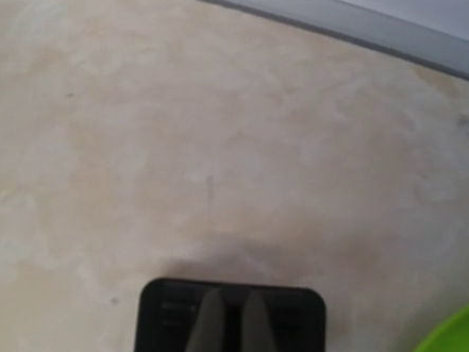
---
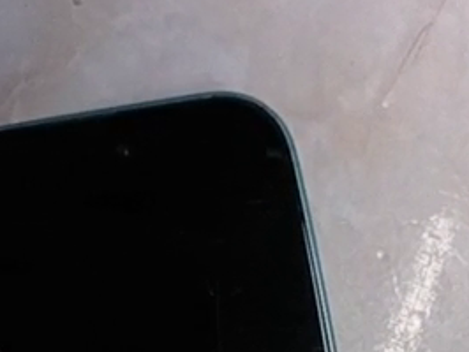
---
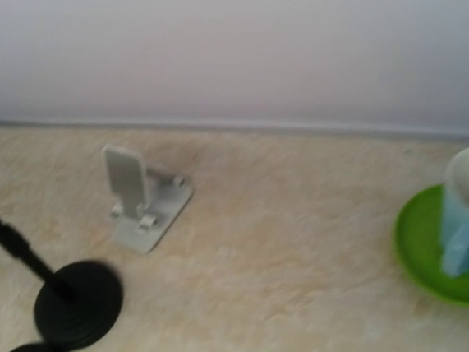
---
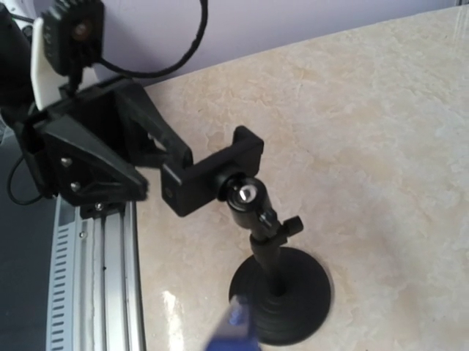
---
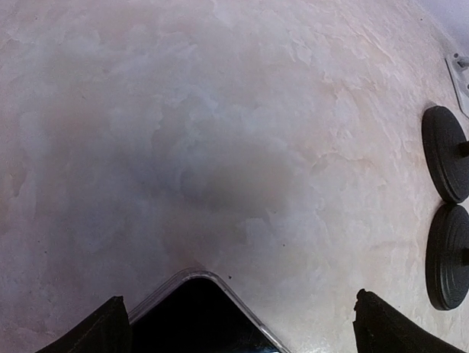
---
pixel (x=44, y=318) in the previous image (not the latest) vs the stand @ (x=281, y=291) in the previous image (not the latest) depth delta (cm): 5.9
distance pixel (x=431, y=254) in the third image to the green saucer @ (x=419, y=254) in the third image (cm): 1.3
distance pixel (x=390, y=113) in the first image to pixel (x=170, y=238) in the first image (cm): 11.1
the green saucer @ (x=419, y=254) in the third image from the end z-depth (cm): 40.3
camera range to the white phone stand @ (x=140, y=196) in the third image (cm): 47.2
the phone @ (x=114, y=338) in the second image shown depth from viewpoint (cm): 9.6
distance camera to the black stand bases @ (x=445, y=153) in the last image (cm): 21.4
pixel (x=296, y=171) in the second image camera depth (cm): 10.9
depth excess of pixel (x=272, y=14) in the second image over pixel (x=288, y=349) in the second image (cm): 2.4
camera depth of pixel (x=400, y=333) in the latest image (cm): 5.9
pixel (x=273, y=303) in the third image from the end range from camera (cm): 41.5
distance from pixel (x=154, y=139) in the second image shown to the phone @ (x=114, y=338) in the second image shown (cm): 3.4
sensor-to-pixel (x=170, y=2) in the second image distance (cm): 12.1
